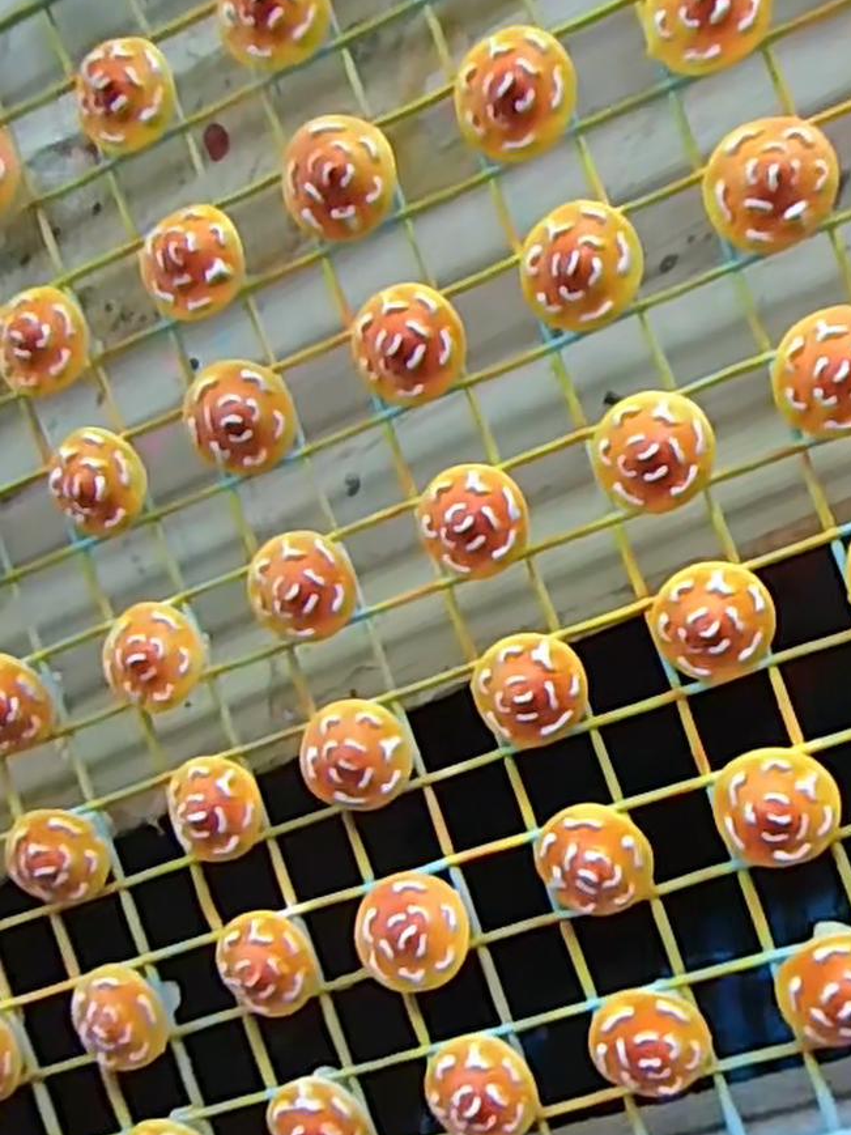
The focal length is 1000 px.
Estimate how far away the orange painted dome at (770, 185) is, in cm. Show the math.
Edges: (772, 116), (772, 254)
True size ≈ 2.2 cm
Size in the image = 254 − 116 = 138 px
Depth = focal length × true size ÷ size in the image = 1000 × 2.2 ÷ 138 = 15.9 cm
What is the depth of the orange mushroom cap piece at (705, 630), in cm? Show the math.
Edges: (649, 623), (776, 623)
True size ≈ 2.1 cm
Size in the image = 776 − 649 = 127 px
Depth = focal length × true size ÷ size in the image = 1000 × 2.1 ÷ 127 = 16.5 cm
